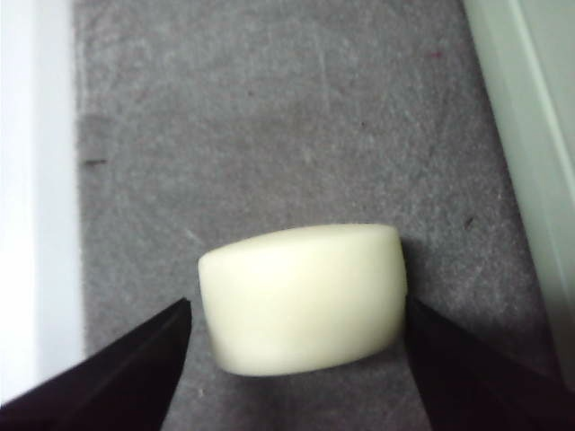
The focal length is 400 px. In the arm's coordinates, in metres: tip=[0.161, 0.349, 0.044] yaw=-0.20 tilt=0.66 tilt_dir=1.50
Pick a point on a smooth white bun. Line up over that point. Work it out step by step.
Smooth white bun: at (301, 297)
Where the gripper would land: (297, 311)
Offset right in the picture ≈ 0.003 m
Offset up in the picture ≈ 0.002 m
Picture right, in the arm's axes = (cos(yaw), sin(yaw)) = (cos(-0.20), sin(-0.20)) = (0.980, -0.199)
Picture up, in the arm's axes = (-sin(yaw), cos(yaw)) = (0.199, 0.980)
Move = offset right × picture right + offset up × picture up = 0.003 × (0.980, -0.199) + 0.002 × (0.199, 0.980) = (0.003, 0.001) m
Goal = tip + move = (0.161, 0.349) + (0.003, 0.001) = (0.164, 0.350) m
Distance to move = √(0.003² + 0.001²) = 0.003 m
Lined up before the move (within 0.02 m)? 0.003 < 0.02, so yes
